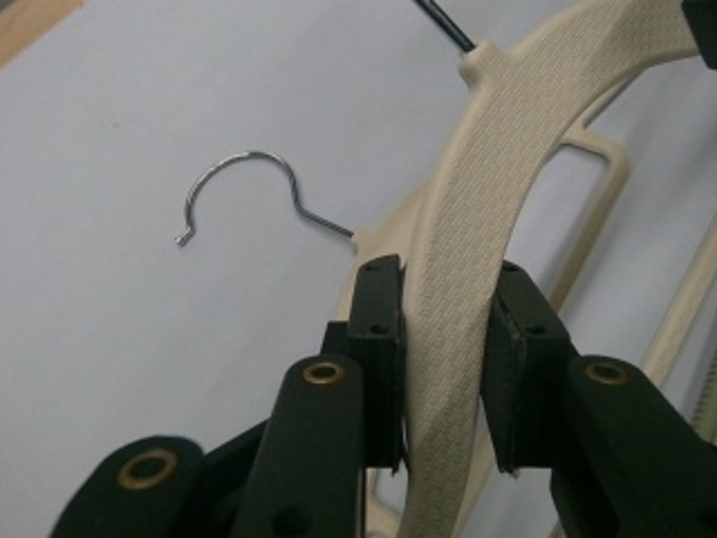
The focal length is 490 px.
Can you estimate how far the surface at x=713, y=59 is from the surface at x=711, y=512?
around 6.8 cm
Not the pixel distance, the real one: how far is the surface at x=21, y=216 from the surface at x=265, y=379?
around 14.6 cm
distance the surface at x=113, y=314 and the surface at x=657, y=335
around 19.2 cm
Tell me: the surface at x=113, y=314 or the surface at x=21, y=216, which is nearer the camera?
the surface at x=113, y=314
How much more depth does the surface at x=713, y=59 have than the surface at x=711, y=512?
around 3.1 cm
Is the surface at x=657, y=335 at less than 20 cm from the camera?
yes
